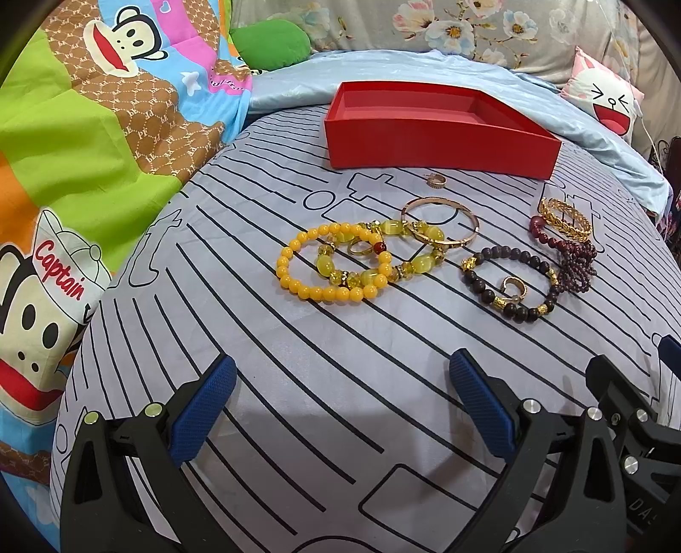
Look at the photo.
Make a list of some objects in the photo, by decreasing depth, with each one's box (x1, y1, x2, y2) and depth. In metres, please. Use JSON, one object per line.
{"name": "gold ring", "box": [426, 173, 446, 189], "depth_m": 0.207}
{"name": "red box", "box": [324, 81, 561, 180], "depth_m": 0.192}
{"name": "gold ring", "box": [401, 197, 479, 250], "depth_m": 0.169}
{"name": "yellow bead bracelet", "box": [276, 222, 392, 302], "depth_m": 0.145}
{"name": "gold ring", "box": [500, 276, 528, 304], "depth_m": 0.137}
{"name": "black bead bracelet", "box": [461, 246, 561, 323], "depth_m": 0.122}

